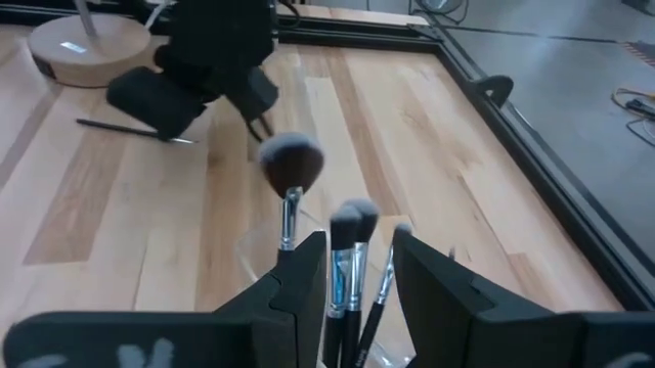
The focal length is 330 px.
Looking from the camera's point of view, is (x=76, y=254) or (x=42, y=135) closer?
(x=76, y=254)

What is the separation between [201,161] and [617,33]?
4940mm

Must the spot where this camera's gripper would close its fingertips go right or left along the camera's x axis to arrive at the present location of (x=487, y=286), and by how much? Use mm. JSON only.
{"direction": "right", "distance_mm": 22}

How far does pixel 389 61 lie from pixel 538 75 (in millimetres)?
2704

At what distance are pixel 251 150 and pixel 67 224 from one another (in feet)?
0.614

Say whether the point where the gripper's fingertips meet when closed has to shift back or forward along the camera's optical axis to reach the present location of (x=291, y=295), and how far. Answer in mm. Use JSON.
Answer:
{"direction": "back", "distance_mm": 45}

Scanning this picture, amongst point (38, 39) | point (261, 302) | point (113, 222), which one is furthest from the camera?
point (38, 39)

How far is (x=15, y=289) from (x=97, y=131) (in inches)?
7.31

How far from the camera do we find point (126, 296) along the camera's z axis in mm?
260

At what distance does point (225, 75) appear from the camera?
0.299m

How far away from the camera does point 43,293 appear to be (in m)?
0.251

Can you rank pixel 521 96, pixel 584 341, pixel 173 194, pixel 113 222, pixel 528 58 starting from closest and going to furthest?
pixel 584 341, pixel 113 222, pixel 173 194, pixel 521 96, pixel 528 58

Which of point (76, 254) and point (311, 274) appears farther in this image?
point (76, 254)

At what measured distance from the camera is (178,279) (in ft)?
0.904

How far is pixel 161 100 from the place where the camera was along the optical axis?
0.873 ft

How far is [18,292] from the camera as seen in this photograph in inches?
9.80

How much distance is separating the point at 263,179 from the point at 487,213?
10.17 inches

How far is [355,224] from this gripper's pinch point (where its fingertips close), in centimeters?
9.3

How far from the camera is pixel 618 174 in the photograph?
1.956 metres

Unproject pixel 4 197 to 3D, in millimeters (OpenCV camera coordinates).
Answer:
(-293, 11, 298)

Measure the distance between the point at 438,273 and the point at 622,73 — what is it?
4018 millimetres

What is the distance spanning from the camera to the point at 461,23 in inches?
122.27

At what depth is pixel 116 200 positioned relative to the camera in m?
0.315

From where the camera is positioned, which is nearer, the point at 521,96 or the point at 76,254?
the point at 76,254

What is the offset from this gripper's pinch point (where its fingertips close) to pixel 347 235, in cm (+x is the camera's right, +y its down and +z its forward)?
(0.1, 1.2, 9.2)

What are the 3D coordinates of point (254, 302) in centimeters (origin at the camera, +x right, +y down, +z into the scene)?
(-1.4, 2.2, 6.2)

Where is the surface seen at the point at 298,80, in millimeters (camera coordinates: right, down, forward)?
(-46, -160, 505)
